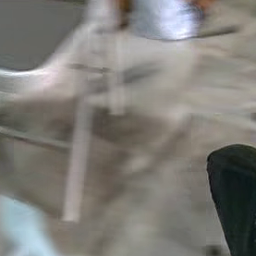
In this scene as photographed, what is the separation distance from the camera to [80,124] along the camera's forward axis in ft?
2.857

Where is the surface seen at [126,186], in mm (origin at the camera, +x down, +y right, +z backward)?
(156, -6, -1006)

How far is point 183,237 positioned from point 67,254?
0.279 m

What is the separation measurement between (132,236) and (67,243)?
0.157m

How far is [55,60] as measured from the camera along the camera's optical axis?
2.482 ft

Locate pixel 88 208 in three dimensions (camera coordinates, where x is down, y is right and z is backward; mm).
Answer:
(208, -103, -957)

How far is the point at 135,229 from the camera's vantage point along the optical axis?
913mm

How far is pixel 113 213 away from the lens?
0.947 m

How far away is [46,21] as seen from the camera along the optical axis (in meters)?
0.871

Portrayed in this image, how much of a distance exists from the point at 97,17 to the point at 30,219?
50.0 centimetres

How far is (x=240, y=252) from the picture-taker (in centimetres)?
9.0

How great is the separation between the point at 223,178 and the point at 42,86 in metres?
0.661

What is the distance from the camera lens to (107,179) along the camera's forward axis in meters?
1.024

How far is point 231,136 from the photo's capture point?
112.9cm

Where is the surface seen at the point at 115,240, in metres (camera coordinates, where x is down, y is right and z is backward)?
(0.271, -0.029, -0.893)

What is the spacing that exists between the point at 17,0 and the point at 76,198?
1.777 ft

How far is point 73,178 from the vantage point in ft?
2.914
